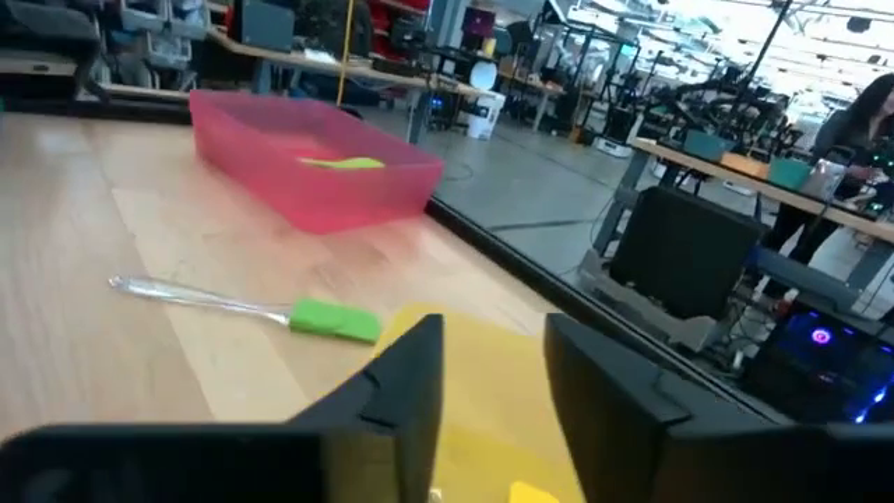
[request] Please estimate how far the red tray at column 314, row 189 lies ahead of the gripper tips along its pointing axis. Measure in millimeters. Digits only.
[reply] 294
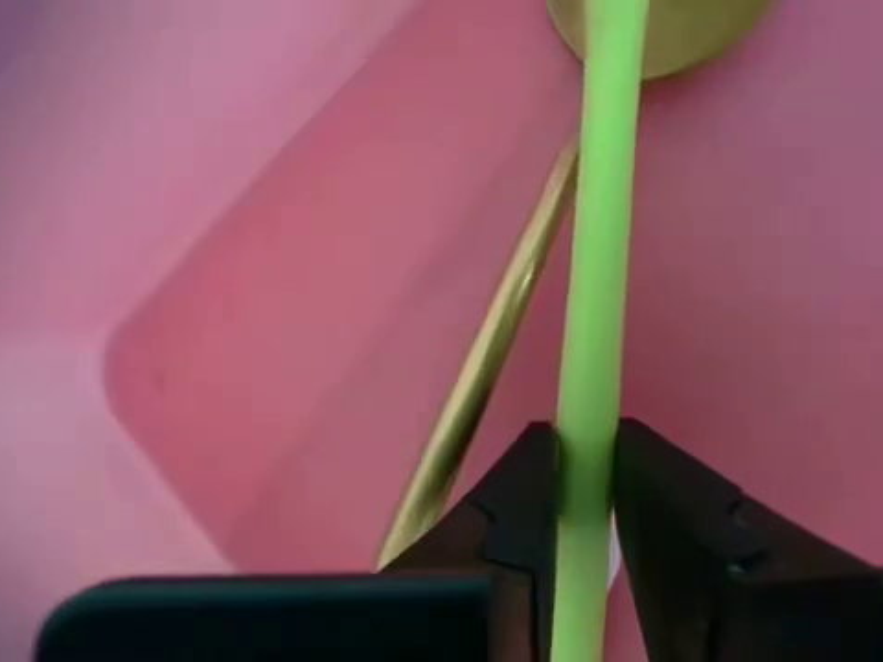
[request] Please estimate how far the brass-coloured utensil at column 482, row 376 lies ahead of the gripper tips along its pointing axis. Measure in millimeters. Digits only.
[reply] 16
